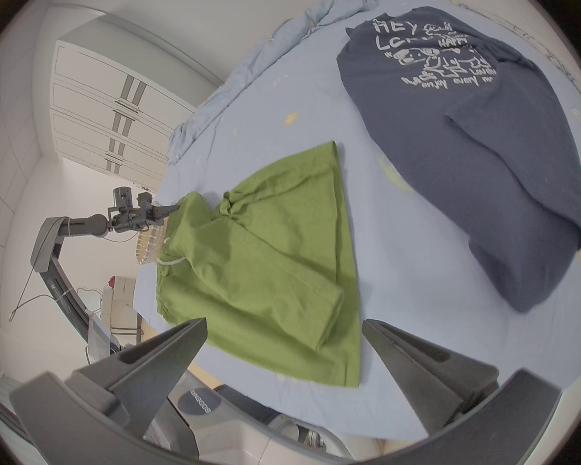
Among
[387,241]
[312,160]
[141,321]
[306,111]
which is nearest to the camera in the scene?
[387,241]

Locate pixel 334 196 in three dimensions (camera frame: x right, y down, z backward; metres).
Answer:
(0.047, -0.038, -0.178)

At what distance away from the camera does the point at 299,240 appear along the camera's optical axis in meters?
0.193

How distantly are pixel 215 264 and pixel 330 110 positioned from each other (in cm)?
29.6

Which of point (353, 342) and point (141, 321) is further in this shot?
point (141, 321)

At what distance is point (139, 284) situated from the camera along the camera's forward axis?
0.748m

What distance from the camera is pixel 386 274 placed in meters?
0.135

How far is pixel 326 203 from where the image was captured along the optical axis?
18.4cm

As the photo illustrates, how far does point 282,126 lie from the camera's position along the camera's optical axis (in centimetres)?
29.7

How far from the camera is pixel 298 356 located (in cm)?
14.3

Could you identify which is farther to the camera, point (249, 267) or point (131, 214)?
point (131, 214)

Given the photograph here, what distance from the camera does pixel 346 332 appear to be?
13.5 centimetres

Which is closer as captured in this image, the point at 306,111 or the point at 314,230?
the point at 314,230

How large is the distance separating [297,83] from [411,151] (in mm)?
343

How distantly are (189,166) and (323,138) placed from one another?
2.136 ft

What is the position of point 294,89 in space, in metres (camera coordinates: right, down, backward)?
(0.012, -0.325, -0.325)

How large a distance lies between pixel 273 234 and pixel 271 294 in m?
0.078

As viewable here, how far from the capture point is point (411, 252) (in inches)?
5.01

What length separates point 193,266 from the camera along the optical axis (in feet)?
0.799

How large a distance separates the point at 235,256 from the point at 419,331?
0.235 m

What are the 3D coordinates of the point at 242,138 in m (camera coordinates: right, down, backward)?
(-0.119, -0.236, -0.390)

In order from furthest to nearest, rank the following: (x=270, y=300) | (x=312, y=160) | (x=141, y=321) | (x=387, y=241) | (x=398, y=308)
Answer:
(x=141, y=321)
(x=312, y=160)
(x=270, y=300)
(x=387, y=241)
(x=398, y=308)

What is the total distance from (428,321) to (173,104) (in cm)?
173.9
